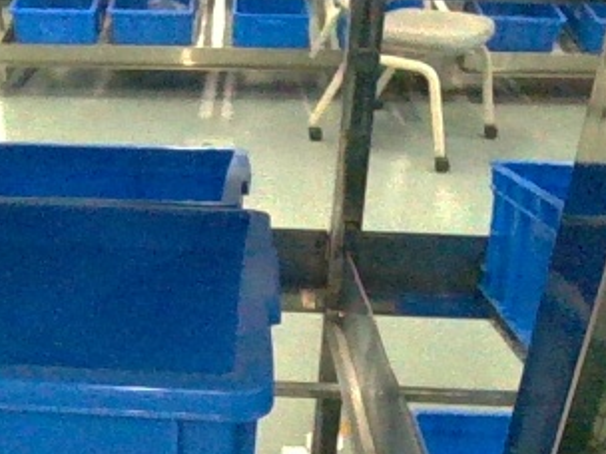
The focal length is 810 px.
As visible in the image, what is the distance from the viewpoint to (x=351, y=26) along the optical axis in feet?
3.058

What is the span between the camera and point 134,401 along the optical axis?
32.7 cm

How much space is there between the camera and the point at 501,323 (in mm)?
984

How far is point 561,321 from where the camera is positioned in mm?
255

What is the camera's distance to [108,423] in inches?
13.46

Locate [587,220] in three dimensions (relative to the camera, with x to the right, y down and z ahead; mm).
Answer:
(81, -2, 240)

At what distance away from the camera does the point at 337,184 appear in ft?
3.346

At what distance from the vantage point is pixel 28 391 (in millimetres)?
322

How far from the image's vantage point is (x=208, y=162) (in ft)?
3.299

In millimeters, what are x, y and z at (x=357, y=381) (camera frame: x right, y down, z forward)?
(54, 156, 808)

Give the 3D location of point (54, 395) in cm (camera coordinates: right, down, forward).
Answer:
(-10.3, 7.0, 32.2)

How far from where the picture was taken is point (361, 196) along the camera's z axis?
1.027 metres
